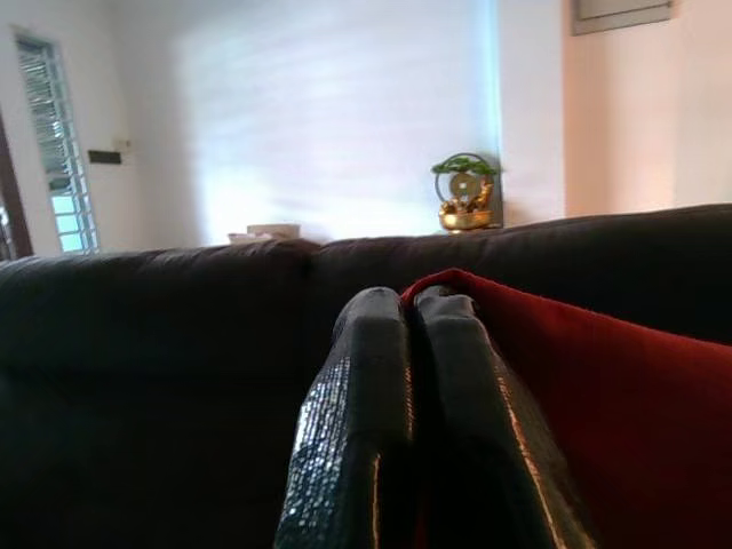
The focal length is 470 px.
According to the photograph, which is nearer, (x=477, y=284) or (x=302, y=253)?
(x=477, y=284)

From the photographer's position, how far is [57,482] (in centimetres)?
78.2

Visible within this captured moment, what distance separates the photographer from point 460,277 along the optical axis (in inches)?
3.63

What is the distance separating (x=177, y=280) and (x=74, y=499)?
404mm

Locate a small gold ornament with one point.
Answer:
(463, 195)

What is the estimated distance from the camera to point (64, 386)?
81.8 centimetres

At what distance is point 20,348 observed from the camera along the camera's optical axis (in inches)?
32.93

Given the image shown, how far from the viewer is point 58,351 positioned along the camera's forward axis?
2.675ft

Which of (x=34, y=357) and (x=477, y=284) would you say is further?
(x=34, y=357)

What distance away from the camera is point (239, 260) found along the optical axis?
0.76m

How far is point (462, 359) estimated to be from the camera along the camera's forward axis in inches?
2.52

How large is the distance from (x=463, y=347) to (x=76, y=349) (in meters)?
0.92

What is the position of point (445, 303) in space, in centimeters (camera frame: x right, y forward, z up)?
(1.4, 8.4, -0.5)

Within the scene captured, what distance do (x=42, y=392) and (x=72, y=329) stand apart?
132mm

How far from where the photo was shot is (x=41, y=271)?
2.799ft

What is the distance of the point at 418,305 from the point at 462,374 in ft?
0.08

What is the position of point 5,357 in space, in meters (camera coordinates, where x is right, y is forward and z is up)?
(-0.669, 0.848, -0.151)
